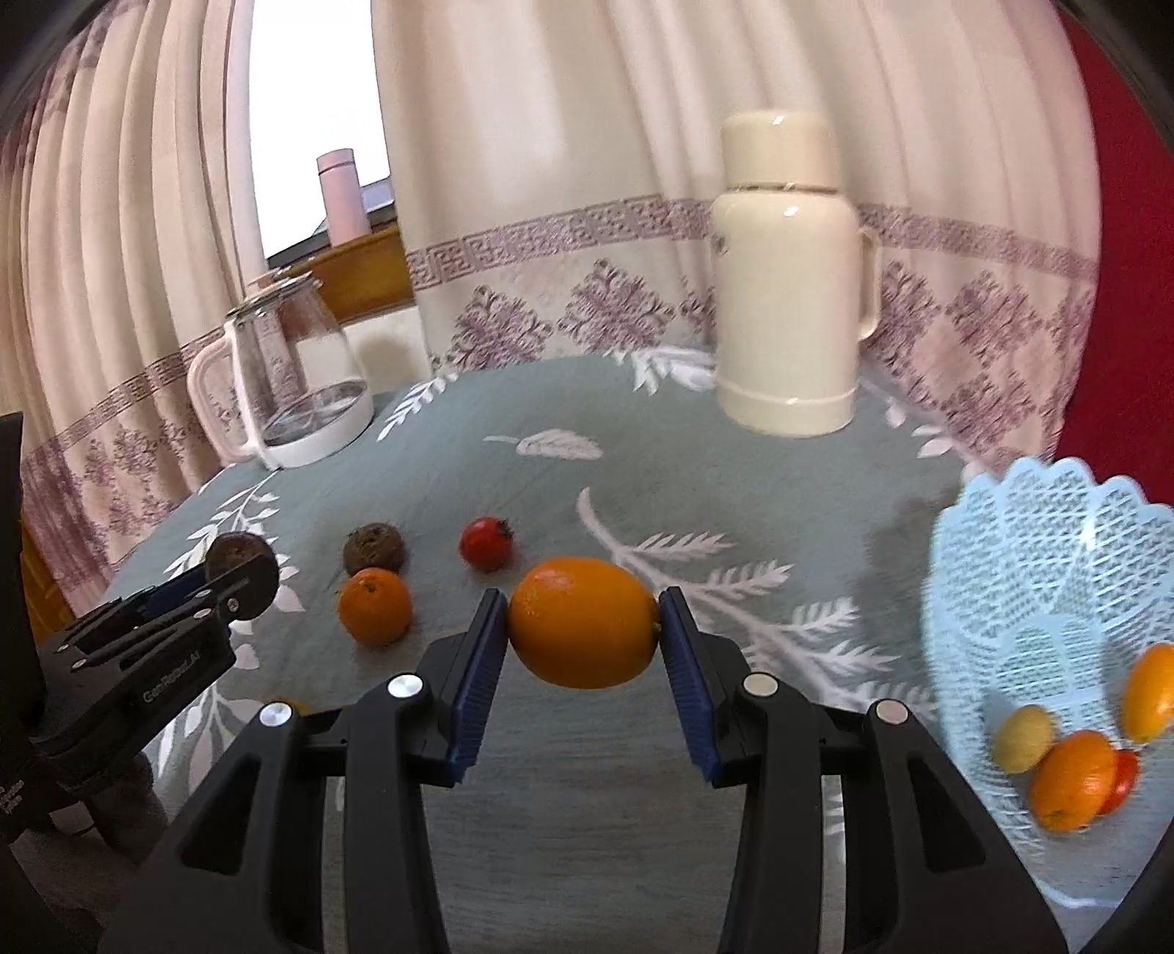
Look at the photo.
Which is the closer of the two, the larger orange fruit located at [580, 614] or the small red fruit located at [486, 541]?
The larger orange fruit, it seems.

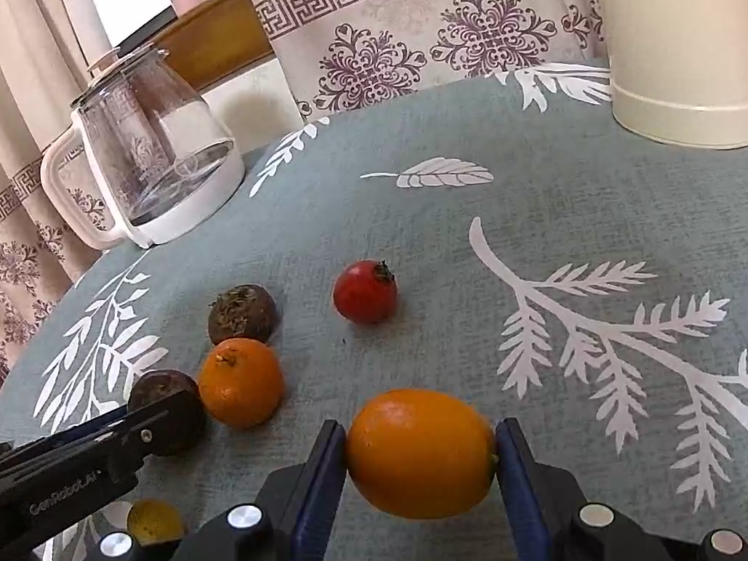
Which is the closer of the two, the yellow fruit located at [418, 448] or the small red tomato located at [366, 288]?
The yellow fruit, it seems.

